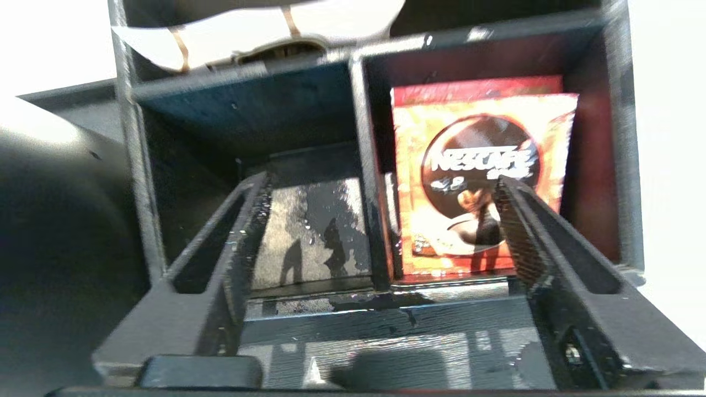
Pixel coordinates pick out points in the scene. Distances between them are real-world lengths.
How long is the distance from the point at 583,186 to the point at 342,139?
0.339 ft

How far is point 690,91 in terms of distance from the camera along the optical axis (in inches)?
7.83

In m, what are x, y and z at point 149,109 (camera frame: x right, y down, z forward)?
(-0.075, -0.032, 0.130)

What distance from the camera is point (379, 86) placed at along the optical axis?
0.438 ft

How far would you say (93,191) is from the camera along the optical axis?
0.126m

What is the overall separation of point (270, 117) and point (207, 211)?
0.168 ft

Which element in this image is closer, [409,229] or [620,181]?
[620,181]

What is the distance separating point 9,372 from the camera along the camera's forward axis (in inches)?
3.78

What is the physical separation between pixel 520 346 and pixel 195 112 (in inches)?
7.14

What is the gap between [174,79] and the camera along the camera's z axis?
4.96 inches

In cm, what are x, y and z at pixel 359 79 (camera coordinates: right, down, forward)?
(0.1, -3.9, 11.8)

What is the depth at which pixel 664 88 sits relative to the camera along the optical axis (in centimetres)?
19.9

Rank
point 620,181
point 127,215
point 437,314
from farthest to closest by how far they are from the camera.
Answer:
point 437,314 → point 127,215 → point 620,181

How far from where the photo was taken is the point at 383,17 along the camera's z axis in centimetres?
11.6

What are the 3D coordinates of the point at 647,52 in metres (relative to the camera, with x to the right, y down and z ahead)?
(0.163, -0.082, 0.201)

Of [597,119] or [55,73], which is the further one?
[55,73]

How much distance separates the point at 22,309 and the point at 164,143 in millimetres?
67

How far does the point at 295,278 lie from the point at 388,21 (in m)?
0.120

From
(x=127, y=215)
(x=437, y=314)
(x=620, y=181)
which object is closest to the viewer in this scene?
(x=620, y=181)

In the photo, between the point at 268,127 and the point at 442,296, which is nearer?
the point at 442,296

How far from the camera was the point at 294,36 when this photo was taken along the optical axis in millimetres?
120

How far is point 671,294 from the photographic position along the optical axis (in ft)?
0.599
